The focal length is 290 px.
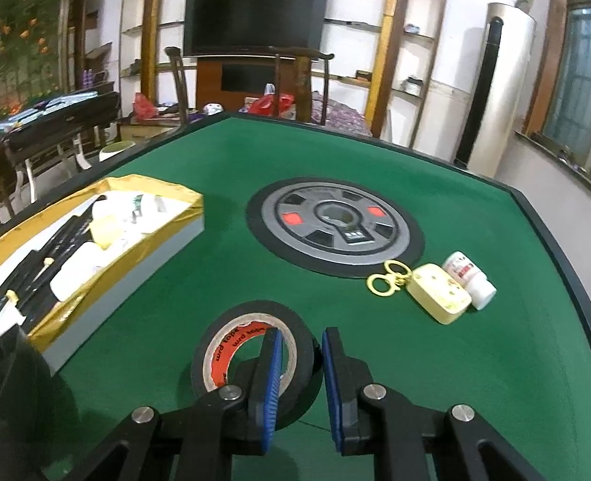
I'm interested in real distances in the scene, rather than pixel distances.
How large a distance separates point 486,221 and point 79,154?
2228 mm

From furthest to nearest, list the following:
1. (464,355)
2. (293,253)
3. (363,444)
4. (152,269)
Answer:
(293,253)
(152,269)
(464,355)
(363,444)

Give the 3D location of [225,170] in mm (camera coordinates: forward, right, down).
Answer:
(456, -113, -115)

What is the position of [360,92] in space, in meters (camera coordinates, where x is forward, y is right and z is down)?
(2.024, 0.498, -1.161)

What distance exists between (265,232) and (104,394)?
23.3 cm

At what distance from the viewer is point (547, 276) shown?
0.326 metres

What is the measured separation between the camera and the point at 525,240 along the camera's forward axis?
409 millimetres

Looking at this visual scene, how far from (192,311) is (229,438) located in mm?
179

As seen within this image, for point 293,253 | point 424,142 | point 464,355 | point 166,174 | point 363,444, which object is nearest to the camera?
point 363,444

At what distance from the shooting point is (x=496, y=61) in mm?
1211

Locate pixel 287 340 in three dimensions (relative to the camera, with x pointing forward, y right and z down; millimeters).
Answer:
(112, -4, 40)

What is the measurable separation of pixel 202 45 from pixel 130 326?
2595mm

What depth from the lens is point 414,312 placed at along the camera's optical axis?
251 millimetres

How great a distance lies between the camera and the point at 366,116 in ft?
6.779

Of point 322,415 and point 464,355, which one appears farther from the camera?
point 464,355

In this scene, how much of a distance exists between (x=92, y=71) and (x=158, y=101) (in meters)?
1.032

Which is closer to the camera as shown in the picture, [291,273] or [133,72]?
[291,273]

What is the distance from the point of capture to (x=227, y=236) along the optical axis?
312 millimetres

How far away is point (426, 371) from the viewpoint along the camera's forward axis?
19.9 centimetres

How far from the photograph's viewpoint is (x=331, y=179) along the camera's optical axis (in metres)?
0.464

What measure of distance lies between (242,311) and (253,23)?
244.0 centimetres

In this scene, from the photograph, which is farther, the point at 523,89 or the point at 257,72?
the point at 257,72

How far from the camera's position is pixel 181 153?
50.6 cm
